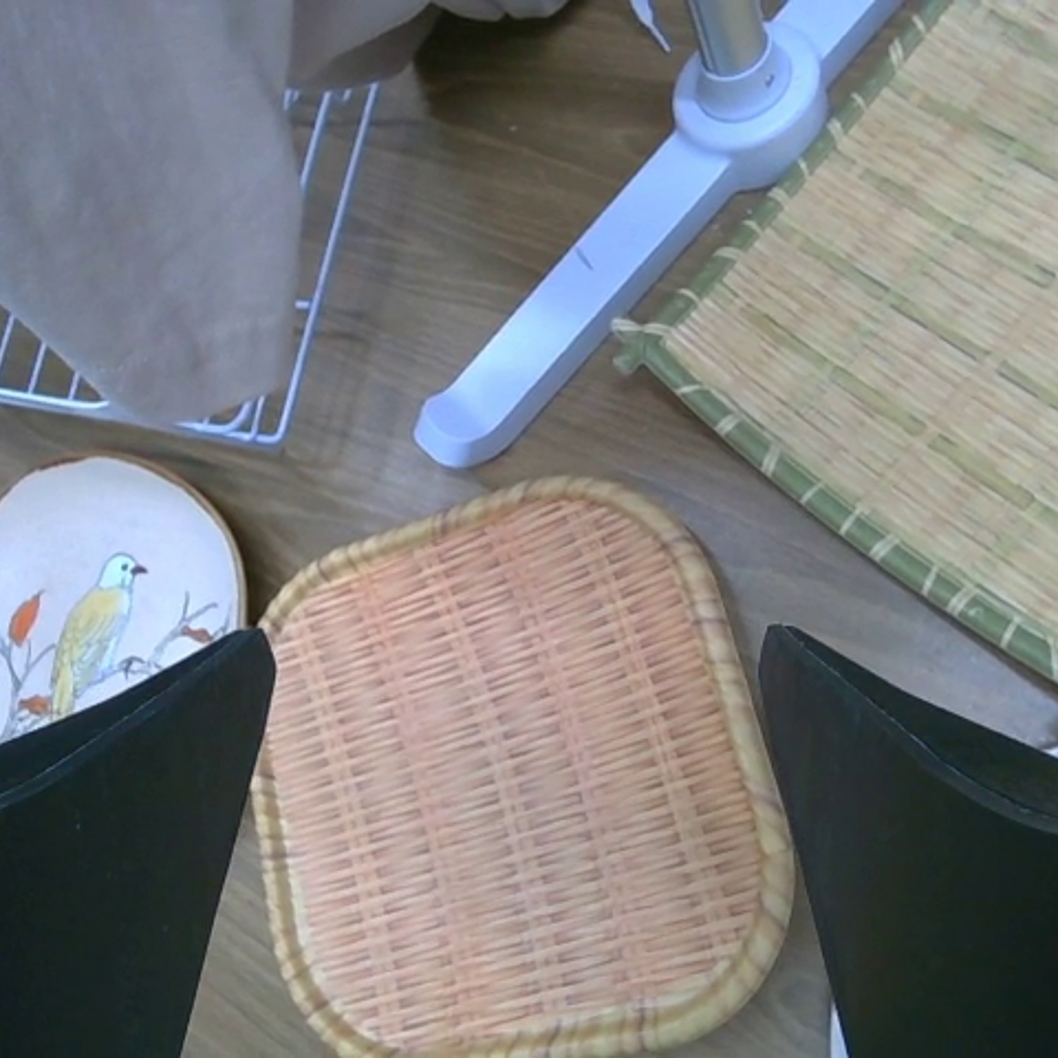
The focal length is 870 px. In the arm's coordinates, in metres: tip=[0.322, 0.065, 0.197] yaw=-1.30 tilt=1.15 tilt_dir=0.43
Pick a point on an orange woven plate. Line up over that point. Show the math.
Orange woven plate: at (523, 821)
Where the gripper would land: (688, 699)
Error right in the image ≈ -0.066 m
Error up in the image ≈ -0.042 m
Image right, in the arm's axes = (cos(yaw), sin(yaw)) = (cos(-1.30), sin(-1.30)) = (0.267, -0.964)
Image up, in the arm's axes = (-sin(yaw), cos(yaw)) = (0.964, 0.267)
Move = error right × image right + error up × image up = -0.066 × (0.267, -0.964) + (-0.042) × (0.964, 0.267) = (-0.058, 0.052) m
New position = tip + move = (0.322, 0.065) + (-0.058, 0.052) = (0.264, 0.117) m
Distance to move = √((-0.058)² + 0.052²) = 0.078 m
Lined up already (within 0.02 m)? 0.078 ≥ 0.02, so no
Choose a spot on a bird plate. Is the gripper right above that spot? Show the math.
Bird plate: at (95, 574)
Where the gripper would land: (688, 699)
Error right in the image ≈ -0.282 m
Error up in the image ≈ 0.068 m
Image right, in the arm's axes = (cos(yaw), sin(yaw)) = (cos(-1.30), sin(-1.30)) = (0.267, -0.964)
Image up, in the arm's axes = (-sin(yaw), cos(yaw)) = (0.964, 0.267)
Move = error right × image right + error up × image up = -0.282 × (0.267, -0.964) + 0.068 × (0.964, 0.267) = (-0.010, 0.290) m
New position = tip + move = (0.322, 0.065) + (-0.010, 0.290) = (0.312, 0.355) m
Distance to move = √((-0.010)² + 0.290²) = 0.290 m
Lined up (within 0.02 m)? 0.290 ≥ 0.02, so no
